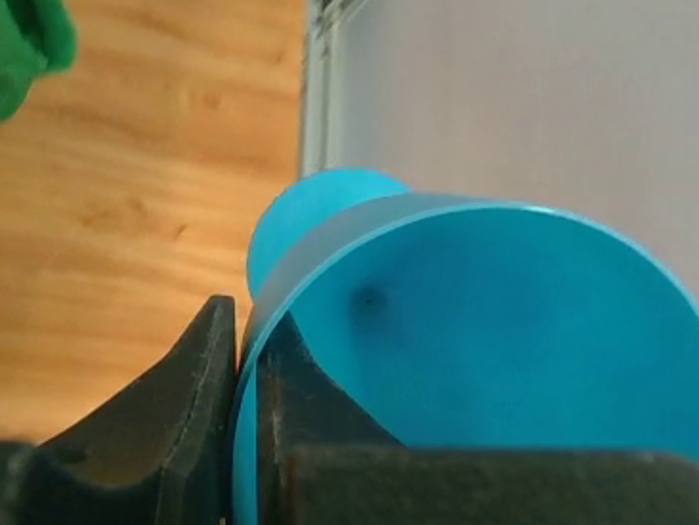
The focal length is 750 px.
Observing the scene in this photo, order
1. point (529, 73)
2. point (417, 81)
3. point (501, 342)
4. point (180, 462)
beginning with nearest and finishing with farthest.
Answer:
point (180, 462) → point (501, 342) → point (529, 73) → point (417, 81)

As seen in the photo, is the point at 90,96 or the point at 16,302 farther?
the point at 90,96

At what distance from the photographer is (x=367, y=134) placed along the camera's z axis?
0.703 metres

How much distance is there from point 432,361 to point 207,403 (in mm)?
104

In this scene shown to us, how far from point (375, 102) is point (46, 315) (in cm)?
35.3

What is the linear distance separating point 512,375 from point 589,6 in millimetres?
369

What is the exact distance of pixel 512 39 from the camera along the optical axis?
1.756 feet

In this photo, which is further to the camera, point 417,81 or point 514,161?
point 417,81

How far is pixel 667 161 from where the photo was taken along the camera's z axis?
40.5 centimetres

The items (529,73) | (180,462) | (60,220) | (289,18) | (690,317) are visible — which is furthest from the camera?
(289,18)

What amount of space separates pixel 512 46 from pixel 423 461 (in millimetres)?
537

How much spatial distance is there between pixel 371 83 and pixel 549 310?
0.578 metres

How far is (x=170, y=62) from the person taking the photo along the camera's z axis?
2.084ft

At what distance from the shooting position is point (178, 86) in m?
0.634

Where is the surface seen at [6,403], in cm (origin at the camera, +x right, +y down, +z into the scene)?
(-23.8, 9.9, 50.2)

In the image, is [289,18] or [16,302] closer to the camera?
[16,302]

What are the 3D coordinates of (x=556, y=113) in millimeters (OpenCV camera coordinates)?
(132, -96, 484)

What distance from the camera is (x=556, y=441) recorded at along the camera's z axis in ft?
0.538

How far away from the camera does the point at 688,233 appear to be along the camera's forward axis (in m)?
0.387

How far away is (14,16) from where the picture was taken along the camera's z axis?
1.014 feet

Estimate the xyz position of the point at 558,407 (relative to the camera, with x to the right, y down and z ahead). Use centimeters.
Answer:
(4.4, 3.1, 16.5)

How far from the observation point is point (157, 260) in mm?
584

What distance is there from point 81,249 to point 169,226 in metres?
0.074
